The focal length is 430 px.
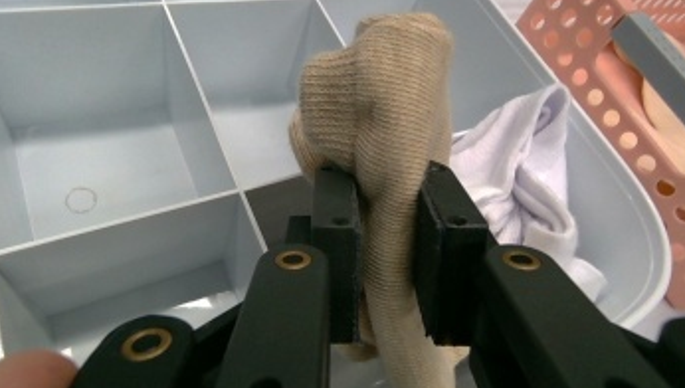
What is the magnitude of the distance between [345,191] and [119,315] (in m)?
0.105

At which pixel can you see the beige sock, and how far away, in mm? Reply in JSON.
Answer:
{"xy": [379, 107], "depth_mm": 83}

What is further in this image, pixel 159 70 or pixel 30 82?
pixel 159 70

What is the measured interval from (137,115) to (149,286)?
7.8 cm

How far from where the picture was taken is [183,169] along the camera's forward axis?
181 mm

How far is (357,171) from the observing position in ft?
0.301

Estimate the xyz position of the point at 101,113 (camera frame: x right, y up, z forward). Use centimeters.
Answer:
(-10.2, 3.4, 17.9)

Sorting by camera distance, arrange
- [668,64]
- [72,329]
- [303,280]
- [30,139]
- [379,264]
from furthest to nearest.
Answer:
[668,64] > [30,139] > [72,329] > [379,264] > [303,280]

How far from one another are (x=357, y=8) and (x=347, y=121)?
127 mm

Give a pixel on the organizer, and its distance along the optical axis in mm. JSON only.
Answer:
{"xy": [66, 149], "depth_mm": 169}

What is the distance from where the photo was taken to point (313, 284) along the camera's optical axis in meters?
0.064

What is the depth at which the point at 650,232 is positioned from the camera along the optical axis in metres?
0.141

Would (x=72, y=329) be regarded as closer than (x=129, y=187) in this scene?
Yes

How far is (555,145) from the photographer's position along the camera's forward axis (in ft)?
0.512

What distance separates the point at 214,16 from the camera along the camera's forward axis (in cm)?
16.4

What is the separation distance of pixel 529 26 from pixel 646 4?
0.444 ft

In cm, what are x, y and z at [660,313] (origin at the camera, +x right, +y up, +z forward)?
(16.7, -6.3, 22.8)

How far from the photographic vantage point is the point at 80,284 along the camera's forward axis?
12.8 centimetres

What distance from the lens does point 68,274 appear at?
0.392 feet
